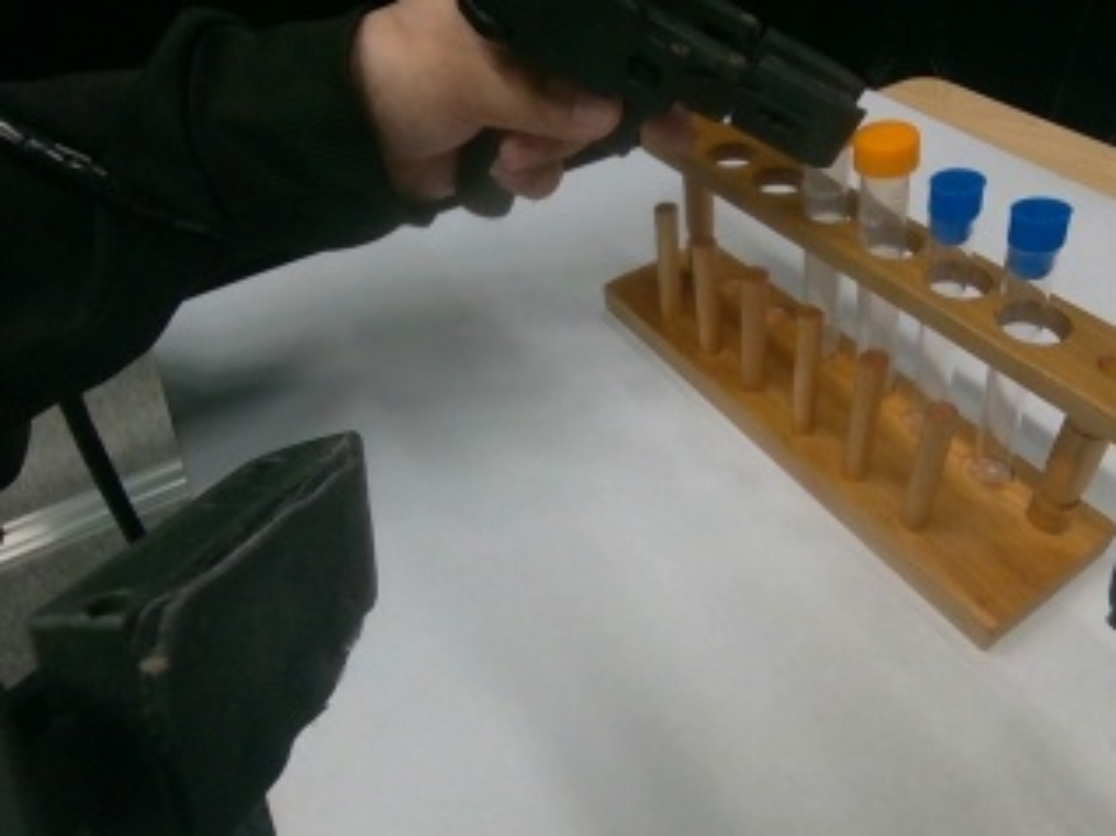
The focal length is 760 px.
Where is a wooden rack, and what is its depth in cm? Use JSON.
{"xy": [988, 547], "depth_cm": 26.2}
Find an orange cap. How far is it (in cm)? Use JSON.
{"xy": [890, 141], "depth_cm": 24.3}
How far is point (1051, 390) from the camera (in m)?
0.221
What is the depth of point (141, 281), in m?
0.273
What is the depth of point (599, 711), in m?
0.244
